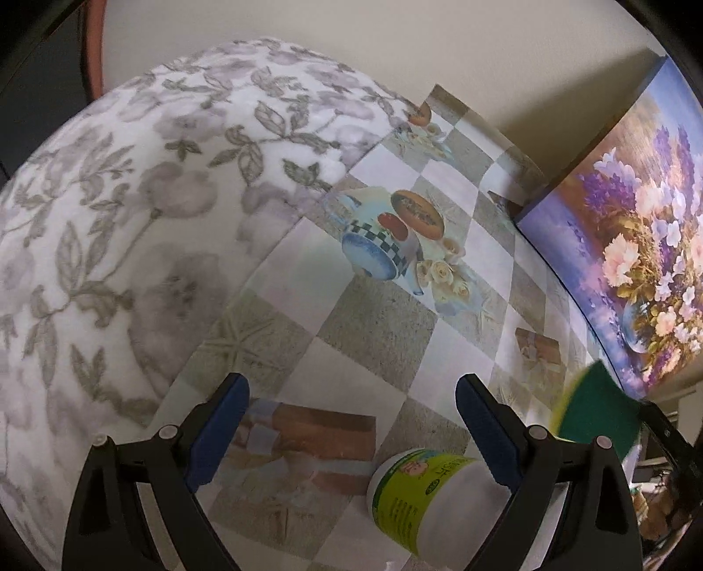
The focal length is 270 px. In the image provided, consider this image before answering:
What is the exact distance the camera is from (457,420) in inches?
6.44

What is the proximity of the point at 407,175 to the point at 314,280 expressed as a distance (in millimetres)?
141

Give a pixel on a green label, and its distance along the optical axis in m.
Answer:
[422, 505], 0.090 m

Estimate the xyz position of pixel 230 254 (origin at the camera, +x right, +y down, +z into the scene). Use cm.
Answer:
(-7.0, -2.8, 14.4)

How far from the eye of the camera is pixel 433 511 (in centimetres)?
8.3

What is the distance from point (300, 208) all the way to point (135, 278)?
0.378ft

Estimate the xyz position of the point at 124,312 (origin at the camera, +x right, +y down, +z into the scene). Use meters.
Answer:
(-0.125, 0.006, 0.110)

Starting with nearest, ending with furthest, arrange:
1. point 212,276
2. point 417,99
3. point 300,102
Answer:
point 212,276 < point 300,102 < point 417,99

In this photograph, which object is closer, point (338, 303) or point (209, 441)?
point (209, 441)

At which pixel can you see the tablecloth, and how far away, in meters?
(374, 320), 0.164 meters

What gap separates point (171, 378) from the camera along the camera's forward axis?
112mm

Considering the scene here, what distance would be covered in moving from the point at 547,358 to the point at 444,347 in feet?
0.497

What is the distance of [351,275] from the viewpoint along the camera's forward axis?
16.8 cm

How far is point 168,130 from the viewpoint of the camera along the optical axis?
0.498 ft

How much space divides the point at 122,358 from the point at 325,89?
1.038 feet

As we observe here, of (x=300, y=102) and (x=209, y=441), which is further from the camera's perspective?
(x=300, y=102)

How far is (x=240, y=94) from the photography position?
0.191 meters

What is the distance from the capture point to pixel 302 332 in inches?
5.75

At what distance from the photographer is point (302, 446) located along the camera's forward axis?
126 millimetres
